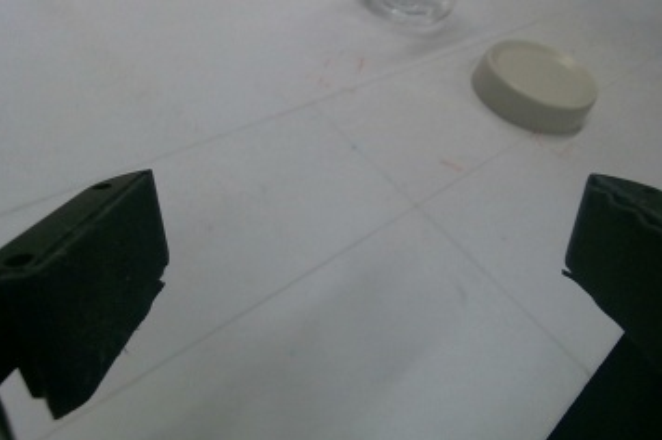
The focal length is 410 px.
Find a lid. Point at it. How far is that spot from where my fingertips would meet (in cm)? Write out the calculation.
Where the fingertips would meet: pixel (360, 205), depth: about 10.8 cm
Lid: pixel (536, 86), depth: about 27.2 cm
Ahead = object depth - fingertip depth = 27.2 - 10.8 = 16.4 cm
Right of the fingertips: about 12.7 cm
Down from the fingertips: about -8.8 cm
Straight-line distance = sqrt(ahead^2 + right^2 + down^2) = sqrt(16.4^2 + 12.7^2 + (-8.8)^2) = 22.5 cm
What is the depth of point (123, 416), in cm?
13.0
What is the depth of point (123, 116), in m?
0.21
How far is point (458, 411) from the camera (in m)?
0.15
